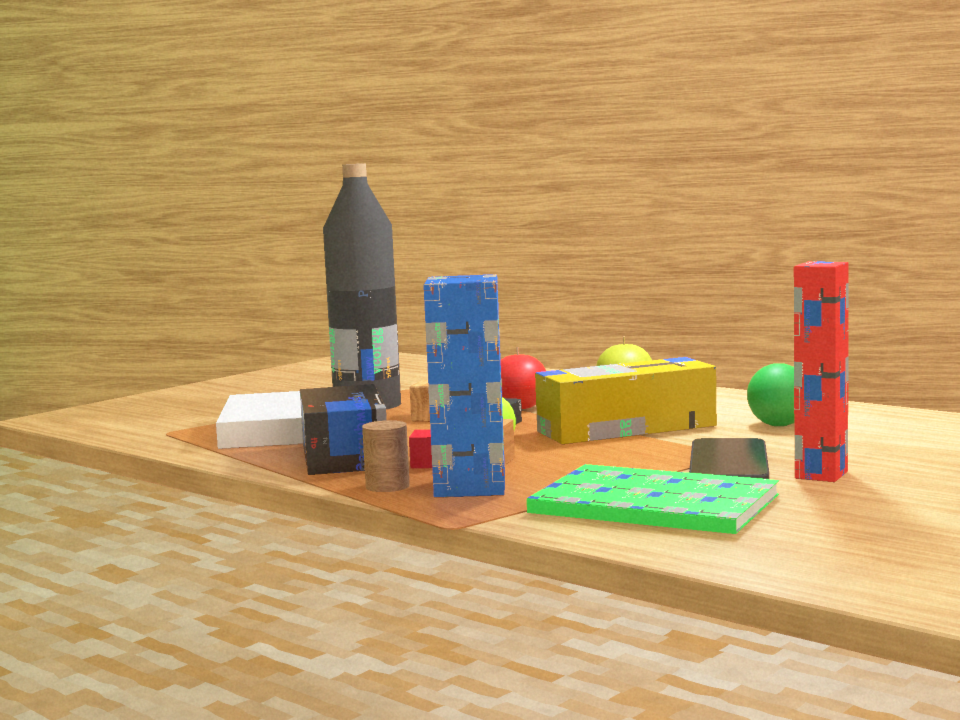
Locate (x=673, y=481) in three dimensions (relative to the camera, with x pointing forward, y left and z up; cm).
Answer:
(127.9, -18.1, -11.4)

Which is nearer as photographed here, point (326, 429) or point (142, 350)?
point (326, 429)

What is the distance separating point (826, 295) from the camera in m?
1.283

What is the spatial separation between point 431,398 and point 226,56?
3799mm

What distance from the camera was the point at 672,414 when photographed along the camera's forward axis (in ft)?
5.073

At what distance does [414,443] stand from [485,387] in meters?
0.164

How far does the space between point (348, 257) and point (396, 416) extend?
0.207 metres

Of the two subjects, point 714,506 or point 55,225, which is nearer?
point 714,506

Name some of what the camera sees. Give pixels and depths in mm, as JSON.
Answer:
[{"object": "book", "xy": [656, 498], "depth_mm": 1223}, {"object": "box", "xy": [625, 399], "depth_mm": 1524}]

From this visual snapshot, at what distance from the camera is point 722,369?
15.109 feet

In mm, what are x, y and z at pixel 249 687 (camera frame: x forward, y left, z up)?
(2618, 442, -629)

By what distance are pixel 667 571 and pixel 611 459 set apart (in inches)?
14.44

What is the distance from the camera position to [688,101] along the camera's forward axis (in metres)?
4.482

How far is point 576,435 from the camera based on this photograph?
1.511 metres

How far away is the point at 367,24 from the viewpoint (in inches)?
184.52

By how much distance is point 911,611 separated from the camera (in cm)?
96.1

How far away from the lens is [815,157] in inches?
173.96

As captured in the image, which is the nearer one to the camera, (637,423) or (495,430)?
(495,430)
